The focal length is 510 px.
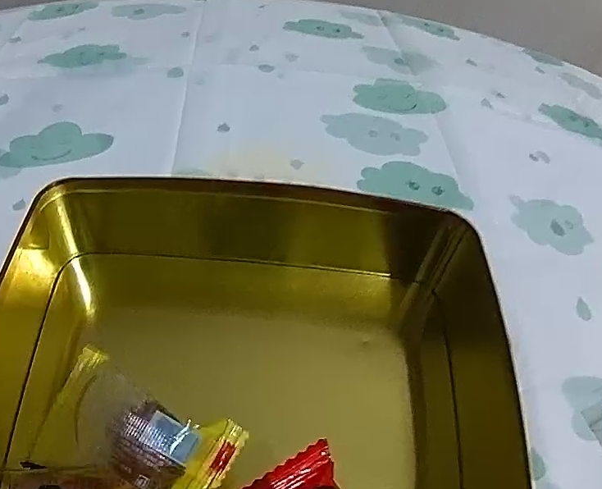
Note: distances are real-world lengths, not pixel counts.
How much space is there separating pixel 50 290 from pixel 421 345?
158 millimetres

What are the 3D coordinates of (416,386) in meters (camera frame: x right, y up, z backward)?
(0.049, -0.056, -0.200)

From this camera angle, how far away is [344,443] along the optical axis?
0.179 m

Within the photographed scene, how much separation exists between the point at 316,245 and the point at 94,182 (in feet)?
0.307

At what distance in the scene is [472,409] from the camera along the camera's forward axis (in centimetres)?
17.5

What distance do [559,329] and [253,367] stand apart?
0.527 feet

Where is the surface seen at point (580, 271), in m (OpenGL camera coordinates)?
(0.167, -0.006, -0.269)

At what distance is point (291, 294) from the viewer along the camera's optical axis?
0.217 m

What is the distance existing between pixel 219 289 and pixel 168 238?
0.031 metres

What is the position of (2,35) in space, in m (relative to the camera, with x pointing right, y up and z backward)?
(-0.257, 0.213, -0.386)

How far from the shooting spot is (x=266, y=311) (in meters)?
0.211

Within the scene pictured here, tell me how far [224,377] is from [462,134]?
24.3cm

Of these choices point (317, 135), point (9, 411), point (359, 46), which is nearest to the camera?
point (9, 411)

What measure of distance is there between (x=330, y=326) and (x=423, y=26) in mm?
383

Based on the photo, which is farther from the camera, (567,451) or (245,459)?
(567,451)

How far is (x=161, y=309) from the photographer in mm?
204

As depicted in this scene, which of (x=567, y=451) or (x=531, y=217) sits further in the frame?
(x=531, y=217)

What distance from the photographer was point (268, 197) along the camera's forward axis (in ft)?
0.642

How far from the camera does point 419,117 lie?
340mm

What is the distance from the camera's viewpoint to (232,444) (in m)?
0.146

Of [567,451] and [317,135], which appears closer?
[567,451]

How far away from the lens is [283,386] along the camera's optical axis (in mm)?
190

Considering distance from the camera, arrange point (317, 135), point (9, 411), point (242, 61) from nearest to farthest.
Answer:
point (9, 411)
point (317, 135)
point (242, 61)
